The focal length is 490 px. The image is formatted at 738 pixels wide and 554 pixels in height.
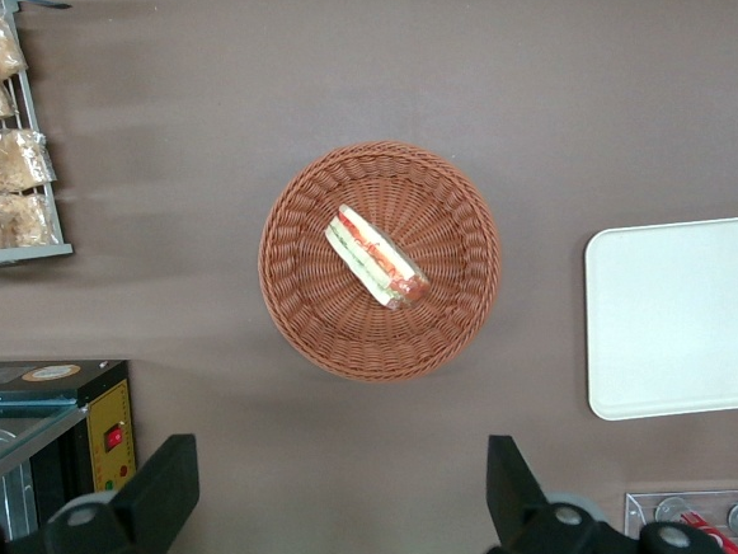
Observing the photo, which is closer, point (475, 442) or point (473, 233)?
point (473, 233)

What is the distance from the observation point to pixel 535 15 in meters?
0.58

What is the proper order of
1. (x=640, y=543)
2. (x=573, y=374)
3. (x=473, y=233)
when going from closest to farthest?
(x=640, y=543) < (x=473, y=233) < (x=573, y=374)

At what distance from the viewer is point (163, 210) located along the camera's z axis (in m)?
0.61

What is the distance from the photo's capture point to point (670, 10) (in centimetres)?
57.9

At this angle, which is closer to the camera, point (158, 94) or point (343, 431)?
point (158, 94)

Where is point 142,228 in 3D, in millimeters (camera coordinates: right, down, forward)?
(-280, -60, 618)

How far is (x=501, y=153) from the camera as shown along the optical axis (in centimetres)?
60.4

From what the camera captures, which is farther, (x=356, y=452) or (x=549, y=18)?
(x=356, y=452)

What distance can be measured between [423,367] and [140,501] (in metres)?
0.48

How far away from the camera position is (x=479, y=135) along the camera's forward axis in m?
0.60

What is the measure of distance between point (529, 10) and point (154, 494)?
2.097 feet

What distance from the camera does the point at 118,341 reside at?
0.64 meters

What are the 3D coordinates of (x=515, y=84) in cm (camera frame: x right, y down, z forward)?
(17.7, -23.2, 59.2)

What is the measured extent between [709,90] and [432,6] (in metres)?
0.35

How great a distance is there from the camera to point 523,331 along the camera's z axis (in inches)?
24.91

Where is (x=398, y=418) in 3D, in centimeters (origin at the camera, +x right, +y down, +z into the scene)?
(3.9, 18.8, 64.8)

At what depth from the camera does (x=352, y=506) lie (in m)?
0.66

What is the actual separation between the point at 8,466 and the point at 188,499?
406 millimetres

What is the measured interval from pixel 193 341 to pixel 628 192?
581 mm

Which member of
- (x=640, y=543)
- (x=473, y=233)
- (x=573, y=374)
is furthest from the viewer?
(x=573, y=374)

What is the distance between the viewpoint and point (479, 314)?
1.860 feet

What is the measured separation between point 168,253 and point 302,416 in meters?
0.27
